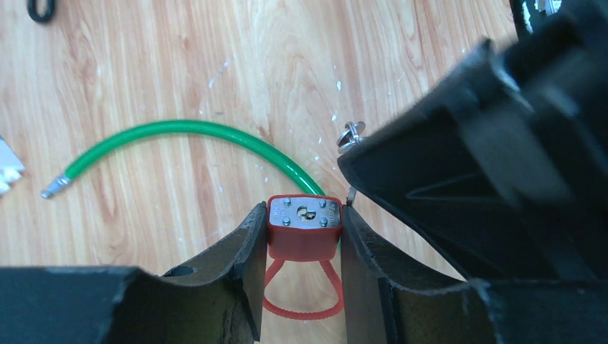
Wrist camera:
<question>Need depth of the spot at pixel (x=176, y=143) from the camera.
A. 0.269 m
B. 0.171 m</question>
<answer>A</answer>
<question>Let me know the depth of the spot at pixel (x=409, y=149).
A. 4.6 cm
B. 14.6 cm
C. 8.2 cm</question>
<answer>C</answer>
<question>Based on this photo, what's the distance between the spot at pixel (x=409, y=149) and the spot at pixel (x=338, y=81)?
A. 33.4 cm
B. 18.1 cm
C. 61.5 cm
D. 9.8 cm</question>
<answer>B</answer>
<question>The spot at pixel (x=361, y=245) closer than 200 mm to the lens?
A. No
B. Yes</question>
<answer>B</answer>
